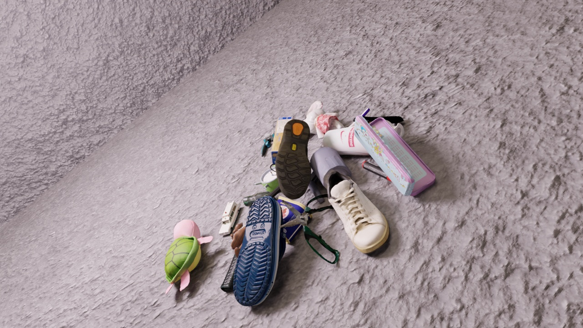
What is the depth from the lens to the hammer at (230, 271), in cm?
111.1
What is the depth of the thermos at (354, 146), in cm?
111.9
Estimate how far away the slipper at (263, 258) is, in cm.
96.4
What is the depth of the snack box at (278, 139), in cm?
137.6
